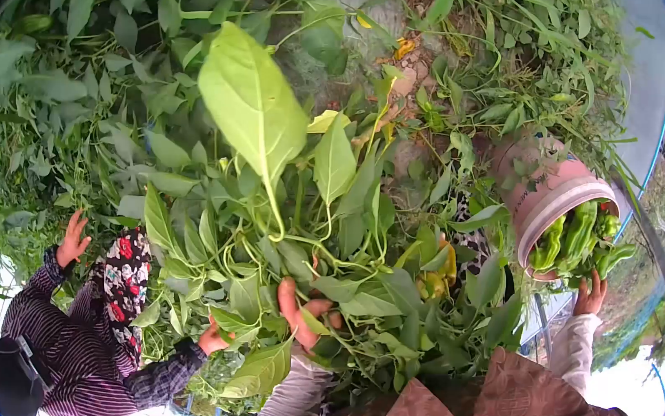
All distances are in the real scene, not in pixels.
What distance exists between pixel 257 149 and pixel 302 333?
0.229m

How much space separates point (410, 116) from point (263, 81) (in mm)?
522

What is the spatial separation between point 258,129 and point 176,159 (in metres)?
0.170

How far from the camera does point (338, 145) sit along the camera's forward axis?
0.234 m

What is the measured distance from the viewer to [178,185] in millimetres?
286

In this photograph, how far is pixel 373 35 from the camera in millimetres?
471

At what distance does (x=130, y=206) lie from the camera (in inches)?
11.94

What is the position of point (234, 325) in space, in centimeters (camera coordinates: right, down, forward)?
(-11.9, 14.3, 27.2)

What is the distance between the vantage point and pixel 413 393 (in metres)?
0.117

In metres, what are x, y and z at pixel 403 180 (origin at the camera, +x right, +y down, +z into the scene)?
(0.220, -0.086, 0.778)

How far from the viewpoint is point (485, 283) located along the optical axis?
0.845 feet

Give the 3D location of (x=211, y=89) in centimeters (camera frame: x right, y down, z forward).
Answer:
(-7.9, -7.7, 14.0)

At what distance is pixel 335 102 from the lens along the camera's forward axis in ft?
2.010

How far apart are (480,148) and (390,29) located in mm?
445

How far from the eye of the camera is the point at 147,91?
0.996 feet

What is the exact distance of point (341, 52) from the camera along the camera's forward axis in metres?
0.485

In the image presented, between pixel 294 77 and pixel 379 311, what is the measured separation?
51.8cm
